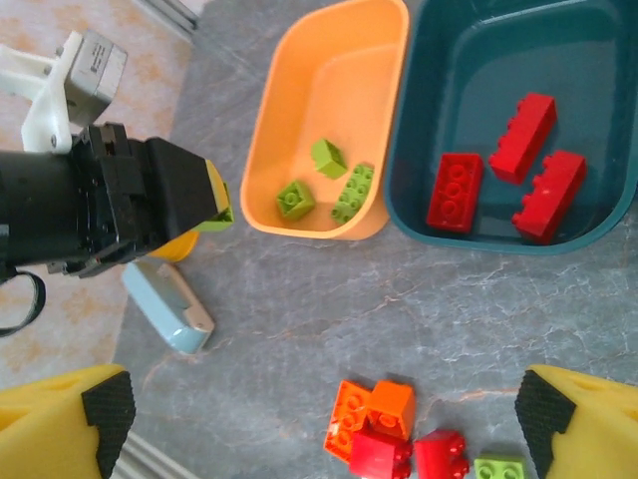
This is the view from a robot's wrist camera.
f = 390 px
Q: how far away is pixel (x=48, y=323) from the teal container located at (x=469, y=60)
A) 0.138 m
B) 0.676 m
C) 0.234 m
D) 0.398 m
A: B
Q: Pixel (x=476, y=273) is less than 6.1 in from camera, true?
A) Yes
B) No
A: B
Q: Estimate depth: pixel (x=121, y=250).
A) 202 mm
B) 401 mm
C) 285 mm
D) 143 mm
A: A
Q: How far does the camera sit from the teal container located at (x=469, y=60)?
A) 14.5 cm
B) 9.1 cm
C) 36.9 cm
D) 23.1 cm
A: C
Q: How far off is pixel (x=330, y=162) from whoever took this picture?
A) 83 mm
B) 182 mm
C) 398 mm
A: C
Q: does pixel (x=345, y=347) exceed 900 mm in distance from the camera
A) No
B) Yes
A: A
